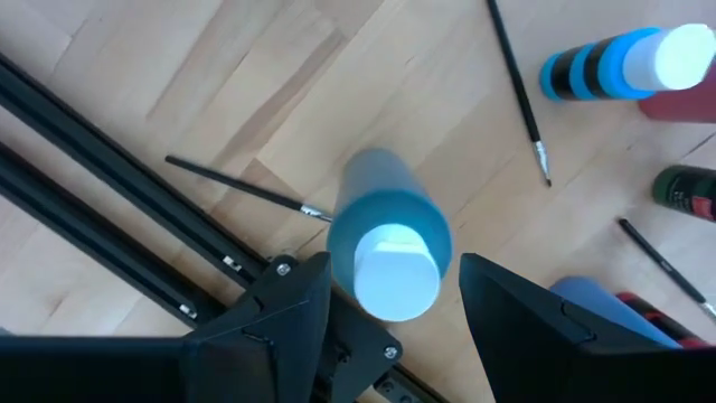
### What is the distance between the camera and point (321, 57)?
About 247 mm

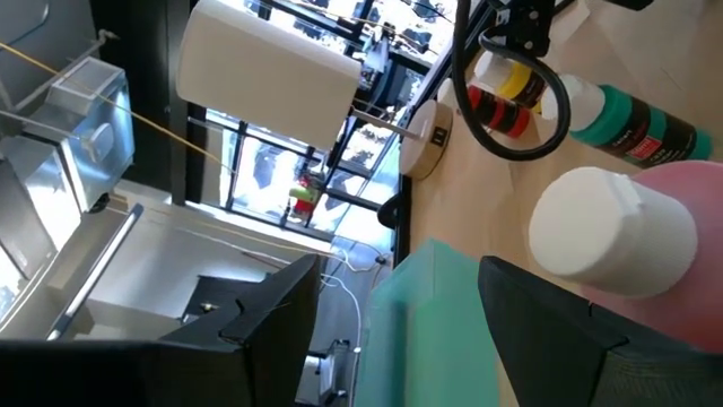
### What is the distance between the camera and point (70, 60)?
About 3039 mm

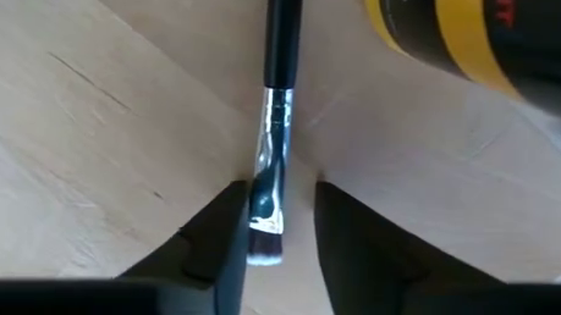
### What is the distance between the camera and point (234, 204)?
About 88 mm

